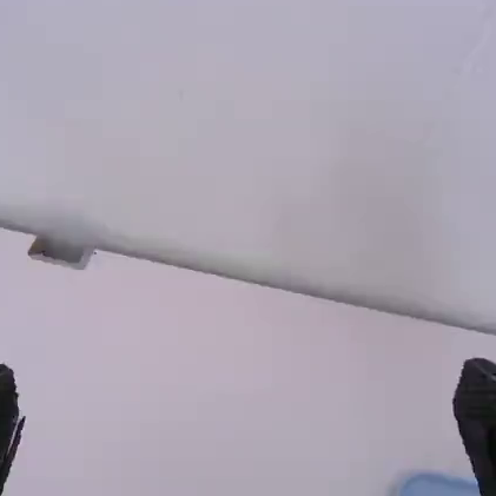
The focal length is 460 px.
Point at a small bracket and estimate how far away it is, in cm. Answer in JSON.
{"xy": [60, 252], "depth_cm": 51.0}
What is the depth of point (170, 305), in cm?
47.9
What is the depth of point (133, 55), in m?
0.372
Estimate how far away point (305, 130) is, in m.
0.391
